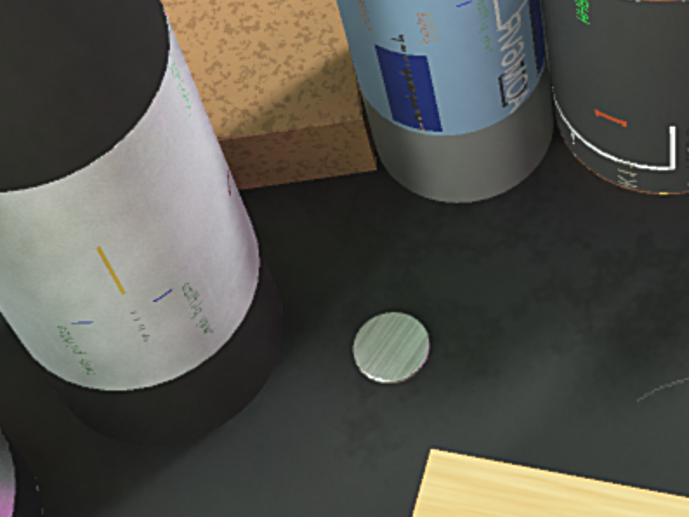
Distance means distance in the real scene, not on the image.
Straight-line distance, the spot at pixel 28,98 to the spot at pixel 207,320: 13 cm.
From the spot at pixel 387,104 to the spot at pixel 92,136 it is 14 cm.
The distance from the camera to the spot at pixel 379,110 is 57 cm.
The distance from the camera to the spot at pixel 207,320 is 53 cm.
By my estimate, the spot at pixel 387,104 is 56 cm from the camera.
The spot at pixel 688,188 and the spot at pixel 219,122 are 15 cm apart.
The distance between the lens and the spot at pixel 688,188 is 58 cm.
From the viewpoint of this photo, the spot at pixel 92,136 is 44 cm away.
